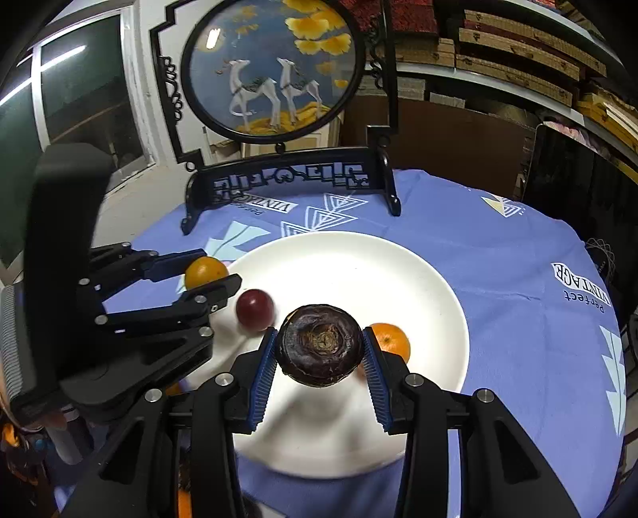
Question: What's the camera's distance to the surface at (454, 188) in millimeters? A rough figure will do.
Answer: 440 millimeters, roughly.

Question: I'm trying to figure out if the dark red round fruit at (254, 310) or the dark brown wrinkled fruit at (320, 346) is closer to the camera. Which?
Answer: The dark brown wrinkled fruit is in front.

Question: Assess if the surface at (153, 126) is at a larger distance from the camera than the surface at (463, 239). (yes/no)
Answer: Yes.

Question: Estimate how far the dark brown wrinkled fruit at (320, 346) lies from the surface at (112, 233) in the physical scene. Answer in millimeters. A rough figure will do.
Answer: They're about 1325 millimeters apart.

